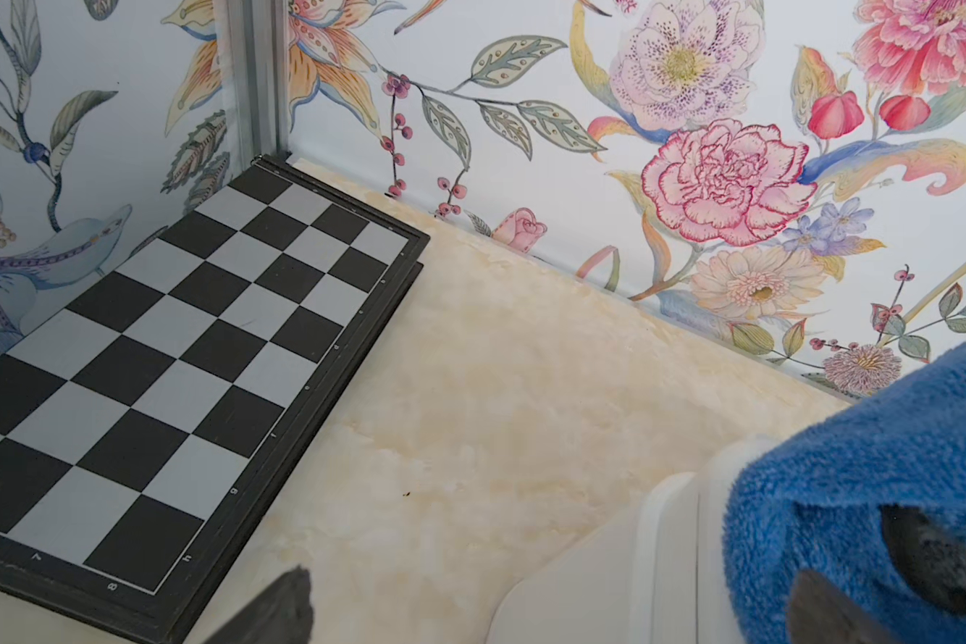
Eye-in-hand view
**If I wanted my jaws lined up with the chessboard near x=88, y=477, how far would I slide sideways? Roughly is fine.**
9 in to the left, approximately.

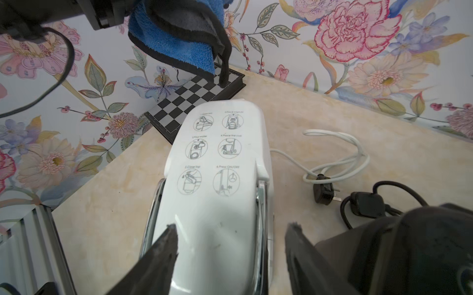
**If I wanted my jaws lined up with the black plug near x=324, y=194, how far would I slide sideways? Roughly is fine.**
7 in to the right, approximately.

